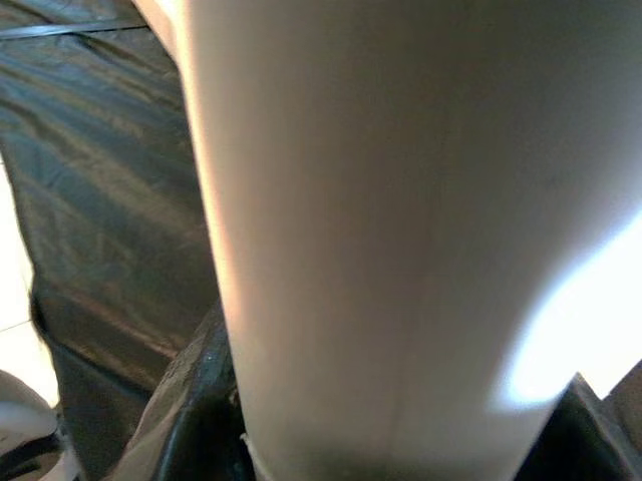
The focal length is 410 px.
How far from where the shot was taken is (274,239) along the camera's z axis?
49mm

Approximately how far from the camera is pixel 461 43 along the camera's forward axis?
0.118ft

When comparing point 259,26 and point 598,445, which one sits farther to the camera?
point 598,445

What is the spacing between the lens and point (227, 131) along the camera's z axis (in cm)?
4.5

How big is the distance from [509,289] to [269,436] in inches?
1.63

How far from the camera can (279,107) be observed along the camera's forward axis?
40 millimetres

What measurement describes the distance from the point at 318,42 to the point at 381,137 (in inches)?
0.42

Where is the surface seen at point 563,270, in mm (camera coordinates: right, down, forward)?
(29, 4, 49)

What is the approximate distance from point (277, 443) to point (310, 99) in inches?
1.99

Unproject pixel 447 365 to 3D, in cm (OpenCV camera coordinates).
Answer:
(1.7, 1.8, 5.4)

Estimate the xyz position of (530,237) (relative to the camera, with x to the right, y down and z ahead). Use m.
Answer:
(0.024, 0.000, 0.046)

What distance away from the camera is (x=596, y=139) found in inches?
1.63

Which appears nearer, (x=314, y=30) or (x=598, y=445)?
(x=314, y=30)

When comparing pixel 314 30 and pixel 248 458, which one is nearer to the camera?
pixel 314 30

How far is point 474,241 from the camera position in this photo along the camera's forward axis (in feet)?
0.150

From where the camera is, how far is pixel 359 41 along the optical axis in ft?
0.118

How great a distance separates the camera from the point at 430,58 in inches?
1.45

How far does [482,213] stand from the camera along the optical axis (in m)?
0.045

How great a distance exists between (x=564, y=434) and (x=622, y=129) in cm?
4.7

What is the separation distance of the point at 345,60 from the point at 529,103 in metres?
0.019
